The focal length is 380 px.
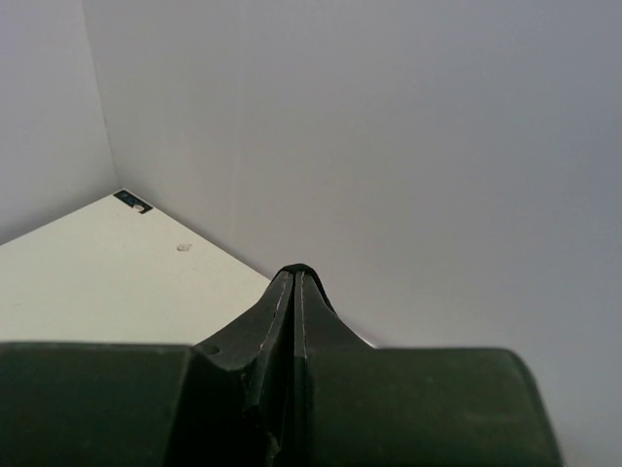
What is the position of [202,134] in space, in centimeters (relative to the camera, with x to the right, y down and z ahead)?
(-20.6, -19.8, 72.1)

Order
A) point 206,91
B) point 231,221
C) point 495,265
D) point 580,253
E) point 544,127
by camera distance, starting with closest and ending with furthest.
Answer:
1. point 544,127
2. point 580,253
3. point 495,265
4. point 206,91
5. point 231,221

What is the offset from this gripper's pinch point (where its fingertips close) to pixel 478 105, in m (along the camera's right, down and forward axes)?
(0.205, -0.175, 0.300)

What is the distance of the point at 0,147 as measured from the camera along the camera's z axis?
70.9cm

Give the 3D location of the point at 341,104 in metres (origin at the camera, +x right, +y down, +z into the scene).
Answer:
(0.043, -0.192, 0.543)

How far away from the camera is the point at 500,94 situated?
43.2cm

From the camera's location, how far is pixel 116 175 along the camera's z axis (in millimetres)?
961

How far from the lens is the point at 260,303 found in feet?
0.36

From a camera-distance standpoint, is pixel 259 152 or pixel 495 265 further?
pixel 259 152

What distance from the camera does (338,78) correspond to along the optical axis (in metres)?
0.53

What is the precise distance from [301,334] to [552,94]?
45.0 cm

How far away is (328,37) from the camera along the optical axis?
0.51m

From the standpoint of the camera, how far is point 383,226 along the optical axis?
604 mm

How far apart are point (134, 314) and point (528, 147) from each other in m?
0.68

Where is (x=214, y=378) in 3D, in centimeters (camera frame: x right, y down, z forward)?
(-1.0, 1.5, 4.1)

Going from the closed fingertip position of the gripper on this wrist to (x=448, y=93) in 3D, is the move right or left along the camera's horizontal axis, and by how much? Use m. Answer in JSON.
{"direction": "right", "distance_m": 0.173}

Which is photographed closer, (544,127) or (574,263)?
(544,127)

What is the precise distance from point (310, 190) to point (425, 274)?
0.767 feet

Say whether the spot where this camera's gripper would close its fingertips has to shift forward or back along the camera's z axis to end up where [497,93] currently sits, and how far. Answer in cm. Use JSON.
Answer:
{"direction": "forward", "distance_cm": 28.4}

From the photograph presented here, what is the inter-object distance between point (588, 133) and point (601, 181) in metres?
0.06

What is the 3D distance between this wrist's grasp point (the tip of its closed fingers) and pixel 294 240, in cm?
57.9

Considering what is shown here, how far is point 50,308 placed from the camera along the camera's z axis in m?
0.68

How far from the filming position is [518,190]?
1.548 ft

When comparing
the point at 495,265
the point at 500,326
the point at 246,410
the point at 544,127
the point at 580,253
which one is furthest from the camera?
the point at 500,326

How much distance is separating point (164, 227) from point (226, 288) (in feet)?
0.77

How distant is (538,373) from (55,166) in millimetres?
1002

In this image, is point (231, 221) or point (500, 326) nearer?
point (500, 326)
